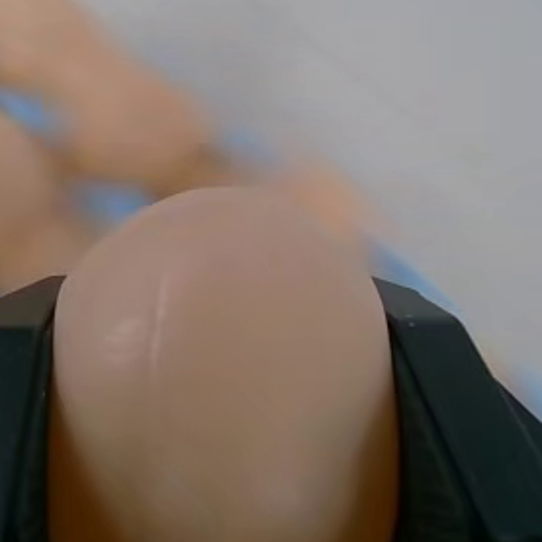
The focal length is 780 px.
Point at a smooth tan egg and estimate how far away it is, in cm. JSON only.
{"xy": [222, 492], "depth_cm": 6.5}
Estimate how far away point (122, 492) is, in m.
0.067
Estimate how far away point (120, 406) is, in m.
0.067
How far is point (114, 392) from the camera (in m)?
0.068
